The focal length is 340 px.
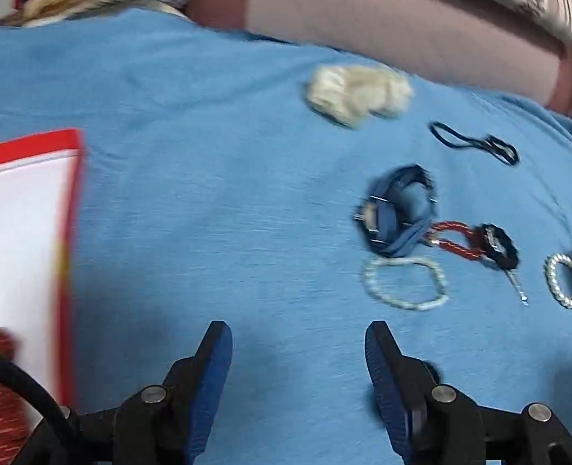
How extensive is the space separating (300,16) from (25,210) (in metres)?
0.454

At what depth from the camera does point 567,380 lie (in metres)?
0.199

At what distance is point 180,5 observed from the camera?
45.4 cm

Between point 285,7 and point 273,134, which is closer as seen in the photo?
point 273,134

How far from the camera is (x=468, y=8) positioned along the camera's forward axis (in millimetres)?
410

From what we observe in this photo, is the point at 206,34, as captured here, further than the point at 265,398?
Yes

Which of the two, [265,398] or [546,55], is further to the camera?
[546,55]

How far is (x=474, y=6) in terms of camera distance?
0.406 m

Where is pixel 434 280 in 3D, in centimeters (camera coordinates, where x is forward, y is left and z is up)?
(24.0, -11.6, -3.7)

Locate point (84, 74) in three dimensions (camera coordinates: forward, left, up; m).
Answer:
(0.314, 0.241, 0.189)

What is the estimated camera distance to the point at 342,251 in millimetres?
241

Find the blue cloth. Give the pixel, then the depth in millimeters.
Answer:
[220,161], 271 millimeters

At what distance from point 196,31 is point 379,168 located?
361mm

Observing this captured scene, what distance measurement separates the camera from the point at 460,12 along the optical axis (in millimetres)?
416

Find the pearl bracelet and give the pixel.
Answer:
(403, 282)

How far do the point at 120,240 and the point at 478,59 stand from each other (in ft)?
2.003

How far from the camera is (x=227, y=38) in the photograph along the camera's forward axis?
0.437m

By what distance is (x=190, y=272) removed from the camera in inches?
8.31

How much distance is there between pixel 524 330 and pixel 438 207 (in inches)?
5.48
